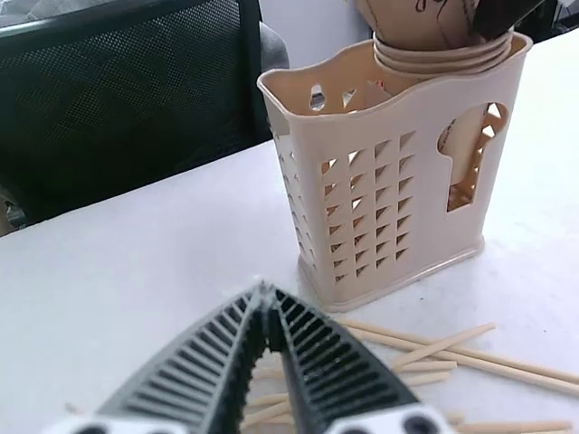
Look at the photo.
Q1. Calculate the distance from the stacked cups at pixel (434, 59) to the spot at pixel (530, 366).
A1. 0.174 m

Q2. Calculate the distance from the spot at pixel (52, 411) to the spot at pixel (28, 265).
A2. 0.142 m

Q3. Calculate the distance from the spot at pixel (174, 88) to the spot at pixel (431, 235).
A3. 0.417 m

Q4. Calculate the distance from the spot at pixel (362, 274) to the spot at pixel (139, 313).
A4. 0.158 m

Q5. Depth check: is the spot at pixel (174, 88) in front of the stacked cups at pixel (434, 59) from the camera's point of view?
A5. no

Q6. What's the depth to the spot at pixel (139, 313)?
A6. 0.292 m

